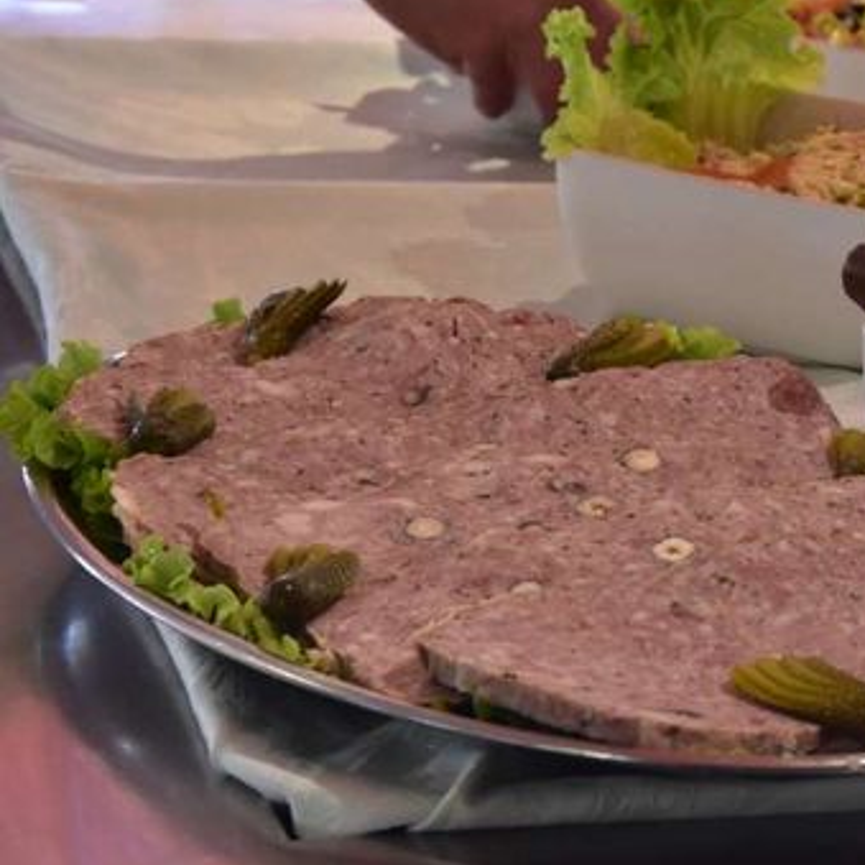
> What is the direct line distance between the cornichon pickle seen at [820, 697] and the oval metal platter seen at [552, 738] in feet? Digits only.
0.3
